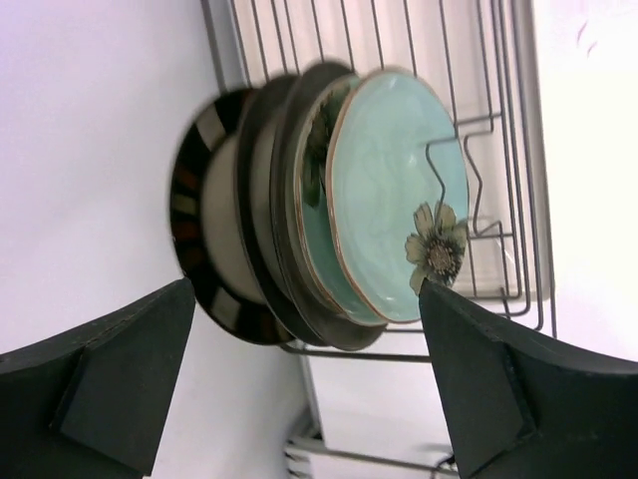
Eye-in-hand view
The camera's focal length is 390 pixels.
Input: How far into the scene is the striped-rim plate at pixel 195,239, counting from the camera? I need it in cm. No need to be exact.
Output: 28
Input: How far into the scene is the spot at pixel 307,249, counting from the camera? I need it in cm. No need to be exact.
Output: 25
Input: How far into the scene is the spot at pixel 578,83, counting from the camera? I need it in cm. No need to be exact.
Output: 35
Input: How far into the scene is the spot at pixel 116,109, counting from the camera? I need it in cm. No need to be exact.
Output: 42
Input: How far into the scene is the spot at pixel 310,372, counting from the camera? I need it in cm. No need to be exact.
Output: 56
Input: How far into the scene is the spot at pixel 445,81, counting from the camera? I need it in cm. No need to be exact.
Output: 37
